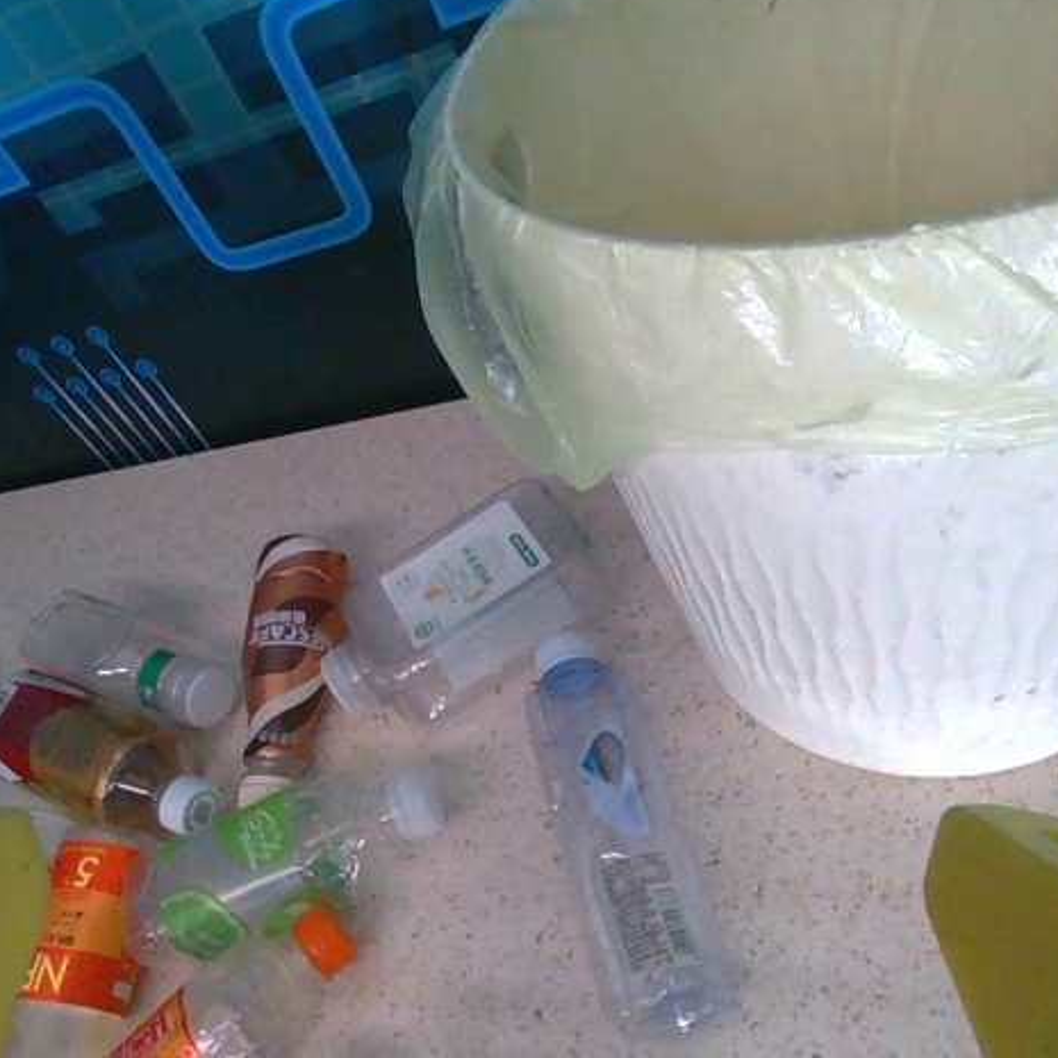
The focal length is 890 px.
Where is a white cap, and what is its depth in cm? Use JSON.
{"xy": [189, 802], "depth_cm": 47.6}
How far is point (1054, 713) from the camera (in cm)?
33.1
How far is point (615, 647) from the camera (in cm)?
48.8
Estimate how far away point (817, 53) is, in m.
0.361
